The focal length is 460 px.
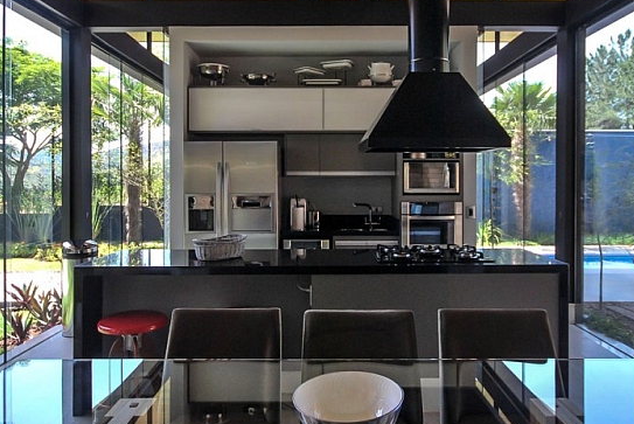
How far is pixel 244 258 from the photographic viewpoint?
3036mm

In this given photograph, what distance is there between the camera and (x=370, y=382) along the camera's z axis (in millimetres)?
1467

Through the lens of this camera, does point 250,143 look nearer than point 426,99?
No

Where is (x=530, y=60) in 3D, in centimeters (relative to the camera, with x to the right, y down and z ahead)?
(252, -181, 525)

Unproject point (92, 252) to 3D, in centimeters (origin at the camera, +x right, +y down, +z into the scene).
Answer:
(-171, 30, 360)

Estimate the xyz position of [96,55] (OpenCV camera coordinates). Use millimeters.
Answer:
(-2273, -1628, 4674)

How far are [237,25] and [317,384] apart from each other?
393 cm

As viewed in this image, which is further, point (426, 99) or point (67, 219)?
point (67, 219)

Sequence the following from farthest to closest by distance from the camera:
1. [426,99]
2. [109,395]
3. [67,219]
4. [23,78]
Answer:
1. [67,219]
2. [23,78]
3. [426,99]
4. [109,395]

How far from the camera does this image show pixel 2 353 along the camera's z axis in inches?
146

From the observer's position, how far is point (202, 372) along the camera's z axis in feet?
6.29

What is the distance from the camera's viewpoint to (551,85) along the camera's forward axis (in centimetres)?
477

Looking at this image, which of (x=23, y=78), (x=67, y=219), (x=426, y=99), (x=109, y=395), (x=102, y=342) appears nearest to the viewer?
(x=109, y=395)

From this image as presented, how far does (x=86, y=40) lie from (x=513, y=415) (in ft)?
15.3

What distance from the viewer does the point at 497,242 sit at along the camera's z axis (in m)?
5.74

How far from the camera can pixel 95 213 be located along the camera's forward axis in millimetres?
4703

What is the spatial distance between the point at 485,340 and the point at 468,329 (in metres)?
0.08

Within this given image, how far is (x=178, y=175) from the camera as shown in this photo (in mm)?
4719

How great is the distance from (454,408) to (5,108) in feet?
12.3

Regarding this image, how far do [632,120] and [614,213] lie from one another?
77cm

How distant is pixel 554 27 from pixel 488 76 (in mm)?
1401

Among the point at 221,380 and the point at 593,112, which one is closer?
the point at 221,380

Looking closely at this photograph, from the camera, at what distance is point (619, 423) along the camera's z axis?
1507 mm
